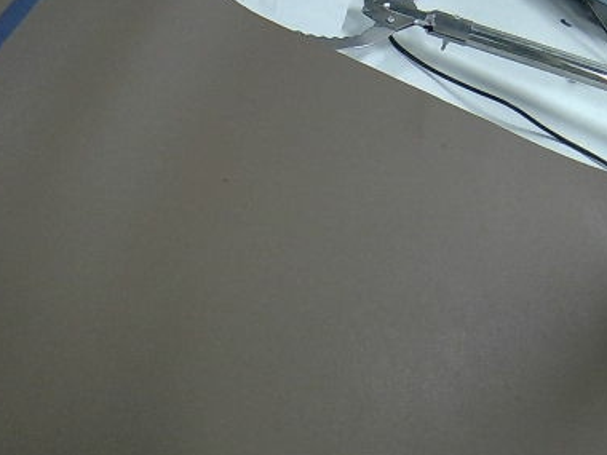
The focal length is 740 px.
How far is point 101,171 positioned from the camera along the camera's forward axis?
311 mm

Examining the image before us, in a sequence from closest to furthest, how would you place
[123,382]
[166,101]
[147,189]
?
[123,382], [147,189], [166,101]

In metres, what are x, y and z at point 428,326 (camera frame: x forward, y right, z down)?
(0.322, 0.054, 0.043)

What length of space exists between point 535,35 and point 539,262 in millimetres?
374

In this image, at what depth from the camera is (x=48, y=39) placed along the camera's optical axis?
0.34 metres

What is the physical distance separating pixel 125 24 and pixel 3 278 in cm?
15.5

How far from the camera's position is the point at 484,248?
35.9cm

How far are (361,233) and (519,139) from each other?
13.0 centimetres

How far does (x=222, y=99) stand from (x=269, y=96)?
0.082ft

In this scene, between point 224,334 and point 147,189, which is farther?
point 147,189

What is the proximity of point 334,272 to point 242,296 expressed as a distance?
0.04m

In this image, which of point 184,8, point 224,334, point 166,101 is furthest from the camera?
point 184,8

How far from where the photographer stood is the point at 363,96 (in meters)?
0.39

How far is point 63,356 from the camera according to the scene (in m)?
0.26

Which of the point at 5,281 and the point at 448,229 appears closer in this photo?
the point at 5,281

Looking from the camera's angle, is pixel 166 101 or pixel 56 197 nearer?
pixel 56 197

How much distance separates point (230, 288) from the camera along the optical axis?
0.981 feet

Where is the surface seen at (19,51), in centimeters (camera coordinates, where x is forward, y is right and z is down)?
(33.5, -12.8, -7.9)

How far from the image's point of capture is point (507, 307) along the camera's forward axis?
13.48 inches

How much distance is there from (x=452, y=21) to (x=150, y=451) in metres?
0.46

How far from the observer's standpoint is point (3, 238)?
0.912 ft

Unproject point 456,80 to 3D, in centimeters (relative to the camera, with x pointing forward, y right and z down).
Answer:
(60.8, 12.0, -11.5)

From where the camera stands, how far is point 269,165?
345 millimetres
